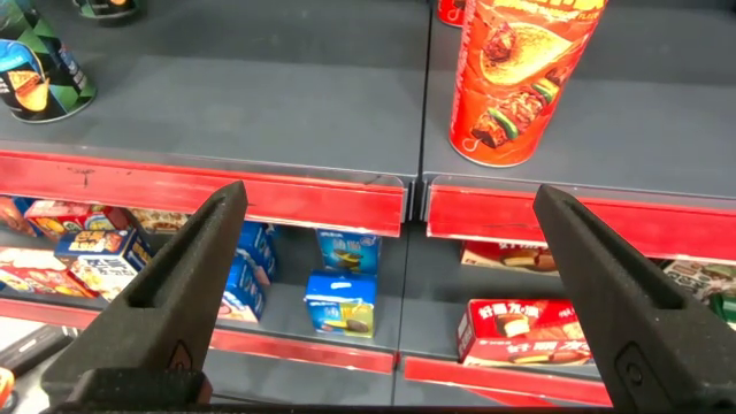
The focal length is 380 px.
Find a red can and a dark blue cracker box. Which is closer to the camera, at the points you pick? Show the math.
Red can: pixel (524, 35), depth: about 19.7 cm
Dark blue cracker box: pixel (340, 291), depth: about 49.8 cm
Comparison: 19.7 < 49.8
Closer to the camera: red can
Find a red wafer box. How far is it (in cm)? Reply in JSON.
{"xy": [514, 332], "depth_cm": 48.6}
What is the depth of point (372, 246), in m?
0.555
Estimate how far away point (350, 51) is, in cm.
37.2
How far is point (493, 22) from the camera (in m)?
0.199
